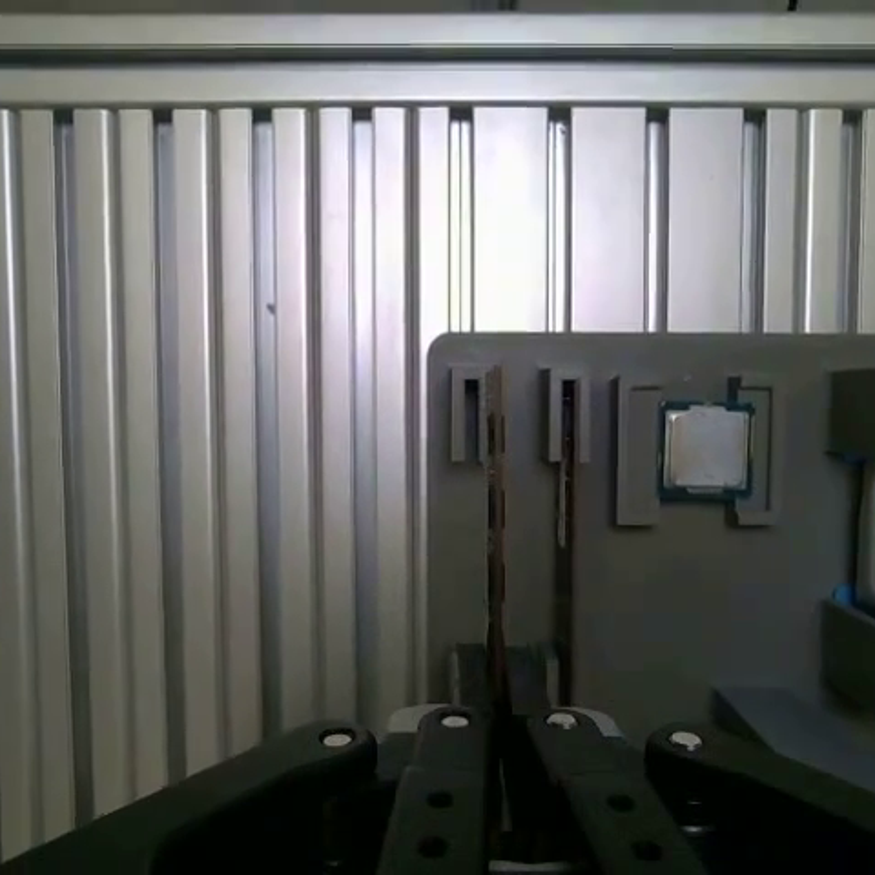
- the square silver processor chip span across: 0.03 metres
